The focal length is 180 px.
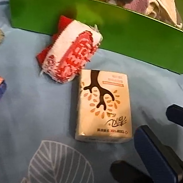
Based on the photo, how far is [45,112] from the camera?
178 mm

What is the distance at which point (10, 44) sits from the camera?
209mm

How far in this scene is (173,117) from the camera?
0.174m

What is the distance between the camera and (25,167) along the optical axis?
147mm

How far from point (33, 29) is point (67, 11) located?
0.061 meters

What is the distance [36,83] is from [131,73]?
12.1 cm

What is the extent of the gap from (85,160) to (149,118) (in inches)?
3.60

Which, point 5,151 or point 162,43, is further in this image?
point 162,43

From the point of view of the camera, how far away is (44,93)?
18.8 centimetres

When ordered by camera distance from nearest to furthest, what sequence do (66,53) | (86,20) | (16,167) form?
1. (16,167)
2. (66,53)
3. (86,20)

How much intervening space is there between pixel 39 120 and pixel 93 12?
0.133m

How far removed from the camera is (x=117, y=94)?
180mm

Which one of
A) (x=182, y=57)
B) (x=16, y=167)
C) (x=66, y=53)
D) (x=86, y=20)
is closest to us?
(x=16, y=167)

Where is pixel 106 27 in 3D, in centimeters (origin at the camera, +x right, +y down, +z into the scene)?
(2.0, -7.7, 20.6)

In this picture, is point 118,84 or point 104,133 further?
point 118,84

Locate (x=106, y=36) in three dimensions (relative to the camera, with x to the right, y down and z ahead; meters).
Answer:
(0.020, -0.069, 0.218)

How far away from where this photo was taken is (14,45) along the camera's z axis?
8.27 inches

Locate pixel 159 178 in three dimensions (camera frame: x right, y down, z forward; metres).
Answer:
(0.037, 0.046, 0.082)

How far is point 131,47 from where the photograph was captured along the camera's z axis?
227mm

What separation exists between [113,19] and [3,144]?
0.180 m

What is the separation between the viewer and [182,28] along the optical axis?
0.864 feet

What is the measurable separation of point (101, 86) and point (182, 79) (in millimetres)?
151

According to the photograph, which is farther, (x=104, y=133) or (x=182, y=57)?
(x=182, y=57)
